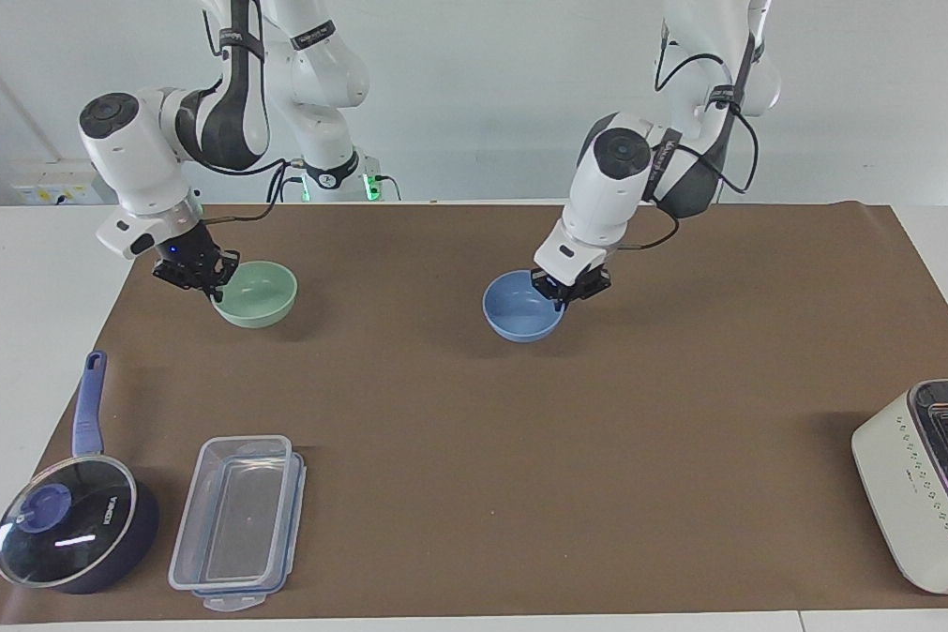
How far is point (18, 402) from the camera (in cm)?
95.2
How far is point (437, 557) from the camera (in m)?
0.83
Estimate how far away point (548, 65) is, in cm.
166.6
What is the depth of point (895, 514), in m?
0.81
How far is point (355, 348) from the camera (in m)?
1.03
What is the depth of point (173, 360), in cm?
100.5
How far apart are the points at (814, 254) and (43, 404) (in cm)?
143.9
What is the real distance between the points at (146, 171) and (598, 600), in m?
0.81
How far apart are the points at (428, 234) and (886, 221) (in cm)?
98.4
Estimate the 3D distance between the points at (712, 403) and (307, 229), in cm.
86.4
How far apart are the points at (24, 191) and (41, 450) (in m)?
1.41
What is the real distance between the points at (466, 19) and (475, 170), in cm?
51.2
